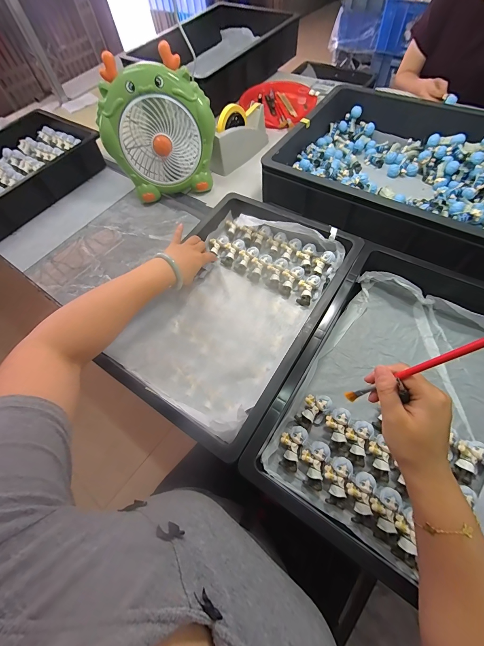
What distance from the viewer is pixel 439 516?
22.2 centimetres

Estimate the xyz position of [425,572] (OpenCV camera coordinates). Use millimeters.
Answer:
(167, 228, 239)

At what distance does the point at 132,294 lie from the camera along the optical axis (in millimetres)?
377

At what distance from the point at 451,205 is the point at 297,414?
1.755 feet

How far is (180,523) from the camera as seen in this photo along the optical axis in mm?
246

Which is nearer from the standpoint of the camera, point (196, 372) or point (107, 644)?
point (107, 644)

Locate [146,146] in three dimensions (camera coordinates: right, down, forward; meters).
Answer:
(-0.249, -0.458, 0.683)

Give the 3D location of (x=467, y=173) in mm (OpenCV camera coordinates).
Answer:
(516, -342, 607)

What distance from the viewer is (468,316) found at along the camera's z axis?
0.471m

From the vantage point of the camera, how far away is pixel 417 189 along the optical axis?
0.658 meters

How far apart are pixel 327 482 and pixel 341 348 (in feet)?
0.717

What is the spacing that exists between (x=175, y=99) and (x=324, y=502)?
2.606ft

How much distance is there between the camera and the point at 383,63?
164.0cm

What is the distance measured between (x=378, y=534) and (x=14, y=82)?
9.078 feet

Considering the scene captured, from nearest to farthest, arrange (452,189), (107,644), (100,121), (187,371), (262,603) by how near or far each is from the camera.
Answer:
(107,644) < (262,603) < (187,371) < (100,121) < (452,189)

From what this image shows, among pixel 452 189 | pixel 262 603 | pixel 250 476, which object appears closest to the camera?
pixel 262 603

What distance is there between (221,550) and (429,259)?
0.605 metres

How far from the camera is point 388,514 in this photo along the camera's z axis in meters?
0.343

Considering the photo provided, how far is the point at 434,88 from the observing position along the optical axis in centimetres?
78.0

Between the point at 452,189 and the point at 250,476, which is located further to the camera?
the point at 452,189

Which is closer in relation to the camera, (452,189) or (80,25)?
(452,189)

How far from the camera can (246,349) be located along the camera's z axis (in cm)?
46.1

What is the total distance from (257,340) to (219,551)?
0.290 m
